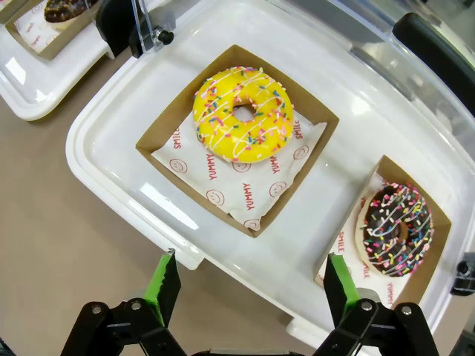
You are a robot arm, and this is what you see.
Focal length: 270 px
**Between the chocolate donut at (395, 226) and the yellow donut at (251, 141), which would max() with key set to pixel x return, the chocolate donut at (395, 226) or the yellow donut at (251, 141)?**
the chocolate donut

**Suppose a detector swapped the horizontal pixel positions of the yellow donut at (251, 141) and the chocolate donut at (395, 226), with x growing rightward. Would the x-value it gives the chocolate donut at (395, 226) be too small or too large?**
too small

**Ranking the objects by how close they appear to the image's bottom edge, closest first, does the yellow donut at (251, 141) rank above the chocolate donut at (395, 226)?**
no

